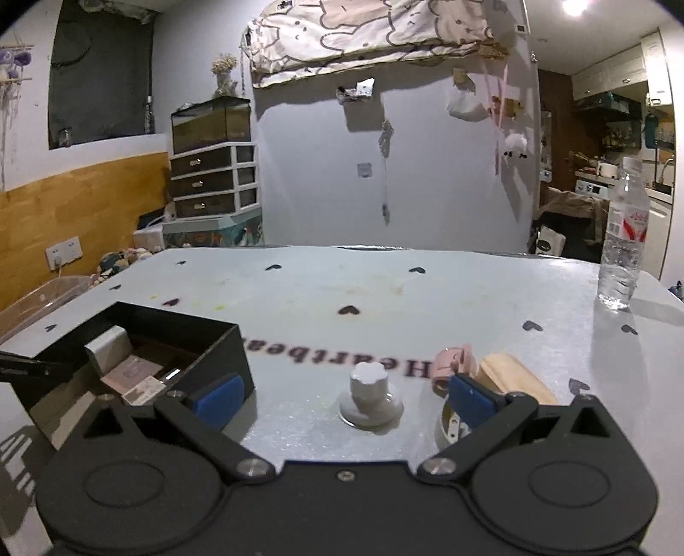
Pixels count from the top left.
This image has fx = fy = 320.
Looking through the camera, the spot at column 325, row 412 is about two hundred forty-seven millimetres away.
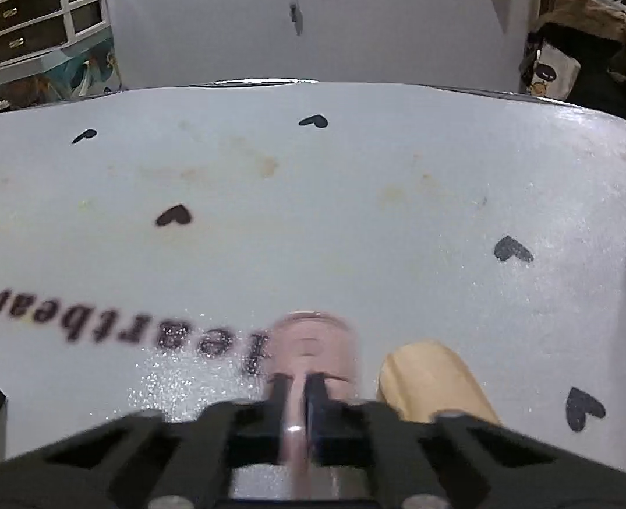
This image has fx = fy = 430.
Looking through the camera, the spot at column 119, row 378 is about two hundred one millimetres away.
